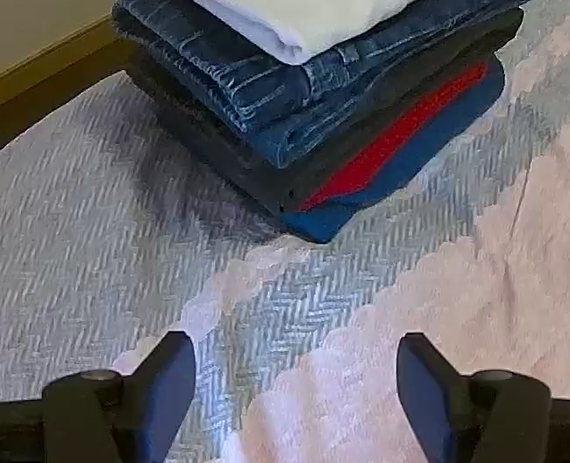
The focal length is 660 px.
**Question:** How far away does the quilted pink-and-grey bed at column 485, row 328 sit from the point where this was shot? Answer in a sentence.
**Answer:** Measured from the camera, the quilted pink-and-grey bed at column 485, row 328 is 506 mm away.

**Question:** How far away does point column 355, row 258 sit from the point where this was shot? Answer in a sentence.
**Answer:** Measured from the camera, point column 355, row 258 is 549 mm away.

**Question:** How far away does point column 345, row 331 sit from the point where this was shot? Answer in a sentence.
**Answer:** Measured from the camera, point column 345, row 331 is 505 mm away.

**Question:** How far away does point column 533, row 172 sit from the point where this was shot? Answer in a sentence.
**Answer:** Measured from the camera, point column 533, row 172 is 589 mm away.

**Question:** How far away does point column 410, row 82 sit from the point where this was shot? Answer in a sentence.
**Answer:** Measured from the camera, point column 410, row 82 is 489 mm away.

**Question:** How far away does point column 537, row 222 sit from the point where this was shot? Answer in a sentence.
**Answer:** Measured from the camera, point column 537, row 222 is 560 mm away.

